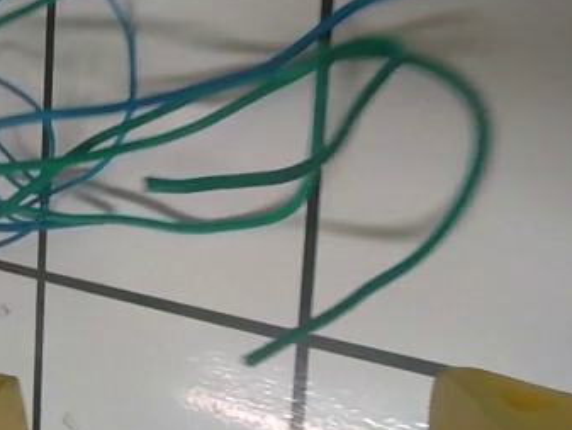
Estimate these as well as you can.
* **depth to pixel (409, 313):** 7.1 inches
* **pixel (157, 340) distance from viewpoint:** 8.4 inches
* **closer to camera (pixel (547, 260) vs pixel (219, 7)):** pixel (547, 260)
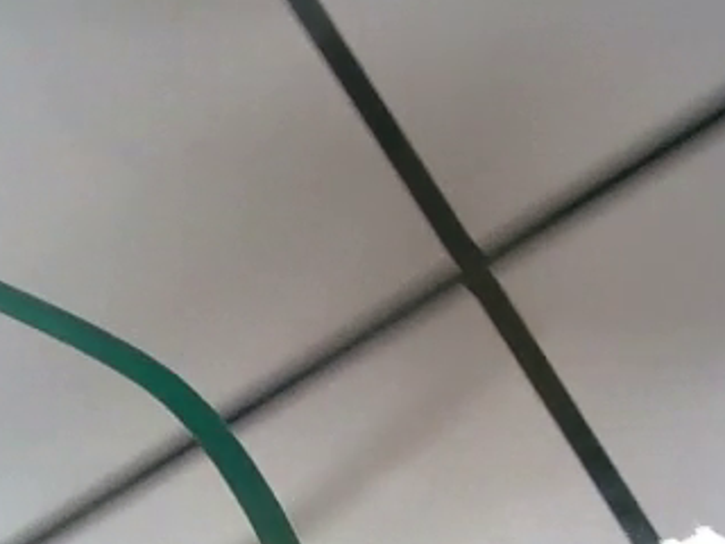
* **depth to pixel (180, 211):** 5.3 inches
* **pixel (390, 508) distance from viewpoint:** 5.3 inches
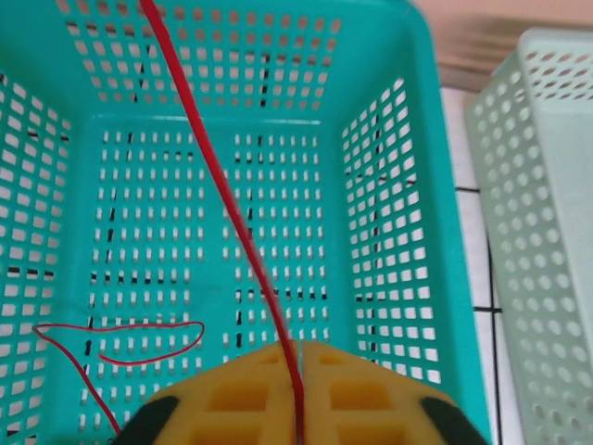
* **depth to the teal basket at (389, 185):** 8.9 inches
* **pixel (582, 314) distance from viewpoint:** 8.5 inches
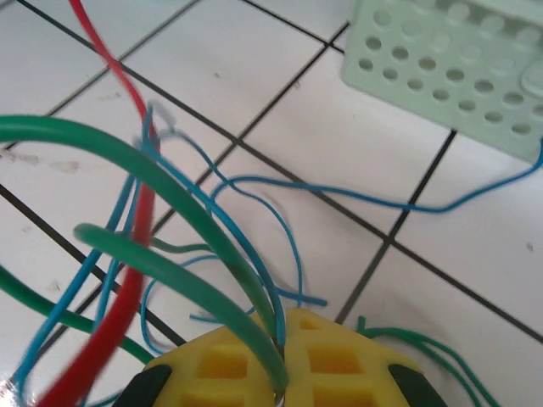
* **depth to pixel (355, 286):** 6.4 inches
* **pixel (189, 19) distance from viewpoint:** 9.2 inches
